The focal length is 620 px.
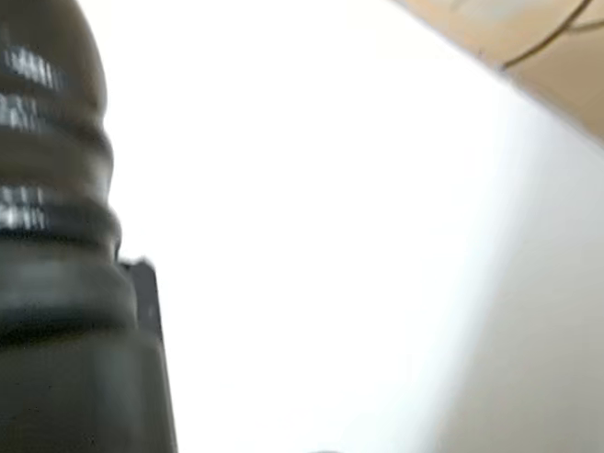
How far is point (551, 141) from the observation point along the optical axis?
495 millimetres

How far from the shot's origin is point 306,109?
0.418 meters

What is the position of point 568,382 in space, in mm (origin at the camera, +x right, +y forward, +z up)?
(146, 430, -81)

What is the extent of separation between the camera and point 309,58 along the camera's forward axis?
0.433m

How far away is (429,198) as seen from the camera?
0.434m

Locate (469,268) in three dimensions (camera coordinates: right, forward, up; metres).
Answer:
(0.096, 0.428, -0.021)

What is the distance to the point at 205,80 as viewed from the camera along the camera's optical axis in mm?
392

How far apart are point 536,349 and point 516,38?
247mm

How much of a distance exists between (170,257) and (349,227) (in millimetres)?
116

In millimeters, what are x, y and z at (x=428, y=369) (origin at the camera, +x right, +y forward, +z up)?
(65, 393, -73)

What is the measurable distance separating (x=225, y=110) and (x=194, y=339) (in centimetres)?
13.7

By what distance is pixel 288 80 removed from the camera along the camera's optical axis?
1.375 feet

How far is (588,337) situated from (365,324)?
0.148 metres

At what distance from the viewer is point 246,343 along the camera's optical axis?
1.148ft

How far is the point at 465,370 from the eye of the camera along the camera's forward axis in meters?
0.402

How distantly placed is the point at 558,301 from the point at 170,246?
0.248m

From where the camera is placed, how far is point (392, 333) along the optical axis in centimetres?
39.0
